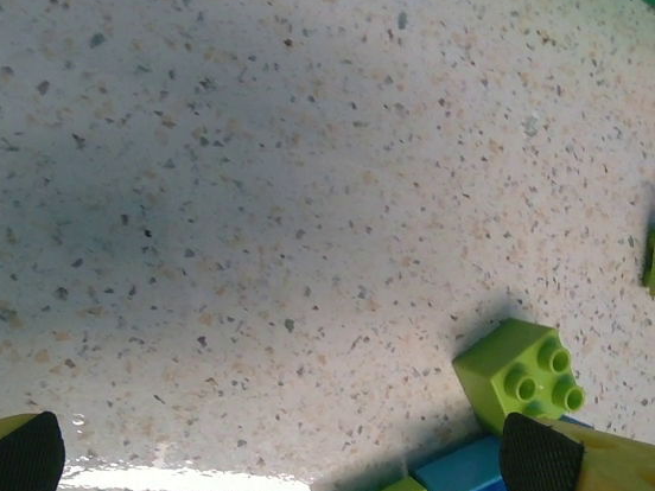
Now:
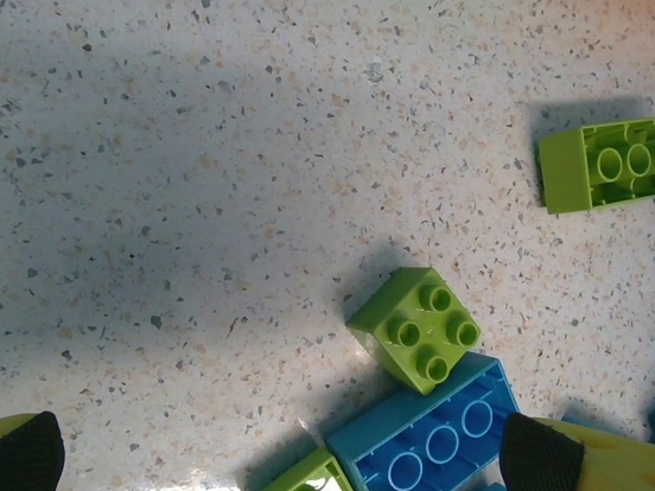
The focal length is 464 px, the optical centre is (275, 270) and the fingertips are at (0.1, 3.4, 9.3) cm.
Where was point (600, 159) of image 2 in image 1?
out of view
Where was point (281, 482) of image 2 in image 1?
out of view
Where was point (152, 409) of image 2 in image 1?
[266, 410]
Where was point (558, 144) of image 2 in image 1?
out of view
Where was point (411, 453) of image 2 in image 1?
out of view
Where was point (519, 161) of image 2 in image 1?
[632, 239]
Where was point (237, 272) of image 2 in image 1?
[371, 292]
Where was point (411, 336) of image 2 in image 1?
[524, 390]
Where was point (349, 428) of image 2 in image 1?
[439, 464]
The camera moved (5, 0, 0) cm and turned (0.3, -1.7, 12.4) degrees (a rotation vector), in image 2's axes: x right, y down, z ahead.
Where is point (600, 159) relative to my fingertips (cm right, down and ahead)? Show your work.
Same point in image 1: out of view, so can't triangulate
Depth ≈ 18.1 cm
Right of the camera ≈ 12.9 cm
Down from the camera ≈ -4.4 cm
From the fingertips = (right, down, depth) - fingertips = (12.9, -4.4, 18.1) - (0.1, 3.4, 9.3) = (12.8, -7.8, 8.8) cm
Between the fingers? no
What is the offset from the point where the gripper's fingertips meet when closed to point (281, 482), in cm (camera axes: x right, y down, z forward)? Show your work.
Same point in image 1: out of view, so can't triangulate
Depth ≈ 15.1 cm
Right of the camera = (x - centre x) × depth / focal length = (281 - 275) × 15.1 / 464 = 0.2 cm
Down from the camera = (y - centre y) × depth / focal length = (482 - 270) × 15.1 / 464 = 6.9 cm
From the fingertips = (right, down, depth) - fingertips = (0.2, 6.9, 15.1) - (0.1, 3.4, 9.3) = (0.1, 3.5, 5.8) cm
Between the fingers? no
